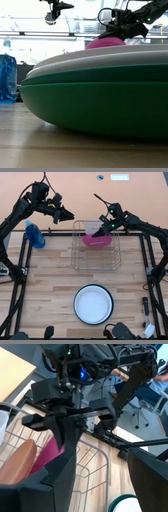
**Question:** What's the hand-relative offset to the salmon-orange plate @ [18, 462], in metres?
**Answer:** 0.161 metres to the left / 0.134 metres down / 0.200 metres forward

